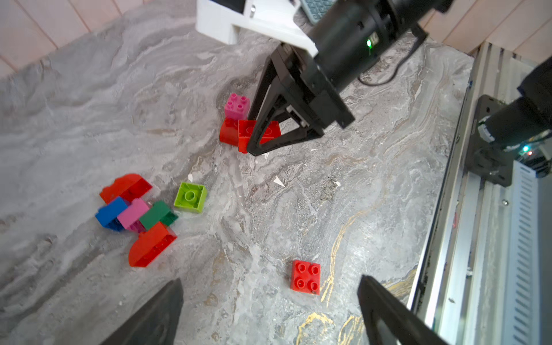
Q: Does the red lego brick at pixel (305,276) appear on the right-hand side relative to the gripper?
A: yes
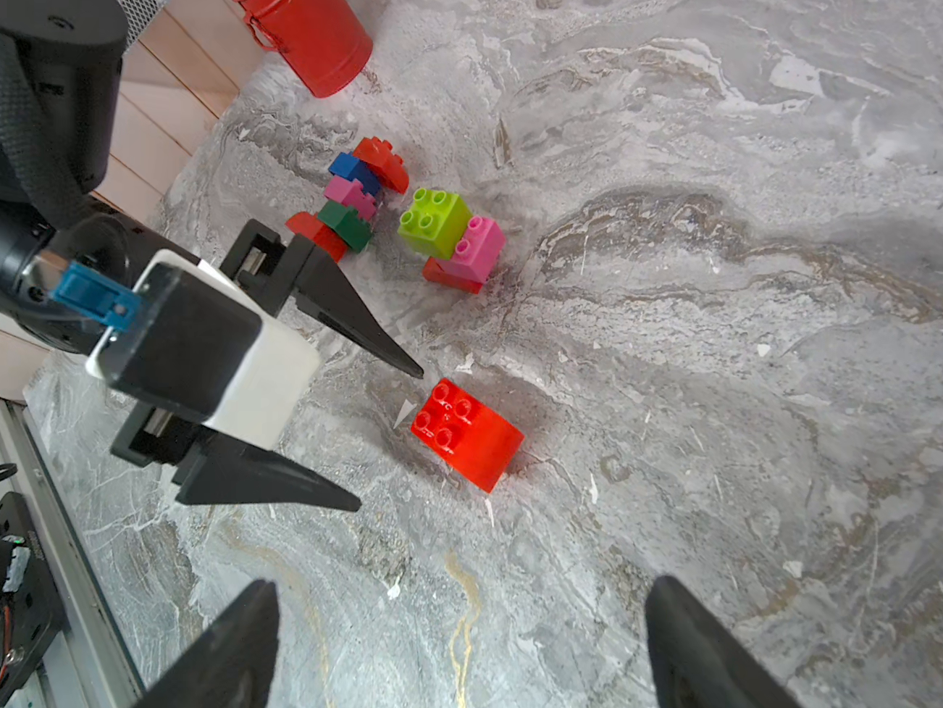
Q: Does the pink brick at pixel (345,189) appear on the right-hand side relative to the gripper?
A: no
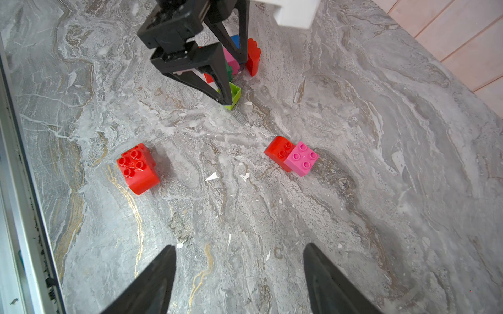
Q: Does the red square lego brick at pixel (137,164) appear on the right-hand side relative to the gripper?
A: no
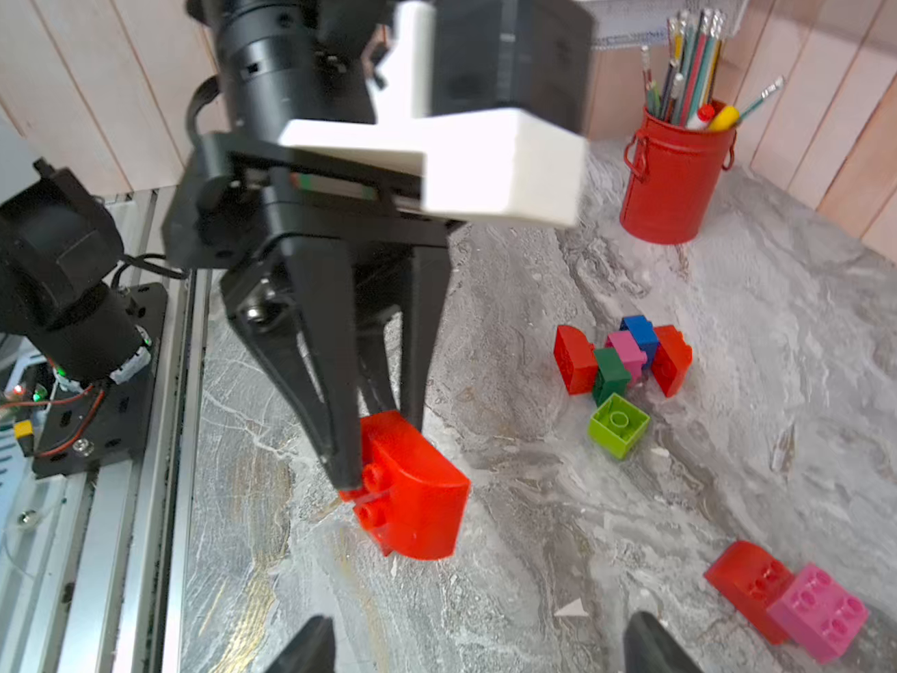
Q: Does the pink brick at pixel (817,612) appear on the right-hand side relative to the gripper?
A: yes
